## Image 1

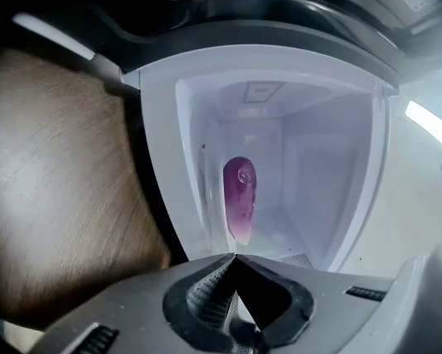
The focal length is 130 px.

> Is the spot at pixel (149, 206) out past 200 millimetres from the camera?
No.
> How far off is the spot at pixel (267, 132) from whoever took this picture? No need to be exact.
313 millimetres.
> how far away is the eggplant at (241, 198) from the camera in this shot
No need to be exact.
143 millimetres.
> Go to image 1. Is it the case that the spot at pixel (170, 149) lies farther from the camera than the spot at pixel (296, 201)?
No.
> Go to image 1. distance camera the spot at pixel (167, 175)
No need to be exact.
100 millimetres.
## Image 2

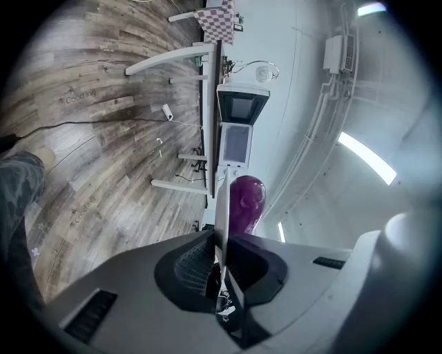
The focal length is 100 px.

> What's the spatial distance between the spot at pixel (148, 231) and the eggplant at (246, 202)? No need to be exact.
1403 millimetres.
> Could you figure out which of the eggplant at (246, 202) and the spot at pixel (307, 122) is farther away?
The spot at pixel (307, 122).
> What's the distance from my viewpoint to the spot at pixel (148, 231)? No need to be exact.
1014 millimetres.
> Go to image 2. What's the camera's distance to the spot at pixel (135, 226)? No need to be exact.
825 millimetres.
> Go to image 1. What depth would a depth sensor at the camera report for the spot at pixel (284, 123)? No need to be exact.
282 millimetres.
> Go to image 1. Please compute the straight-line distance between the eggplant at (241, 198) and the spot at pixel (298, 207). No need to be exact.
204 millimetres.
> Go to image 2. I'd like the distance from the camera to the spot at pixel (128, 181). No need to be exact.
743 millimetres.
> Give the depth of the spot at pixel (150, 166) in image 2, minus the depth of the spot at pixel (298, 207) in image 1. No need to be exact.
777 millimetres.
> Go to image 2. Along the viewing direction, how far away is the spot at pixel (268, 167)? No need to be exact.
3183 millimetres.
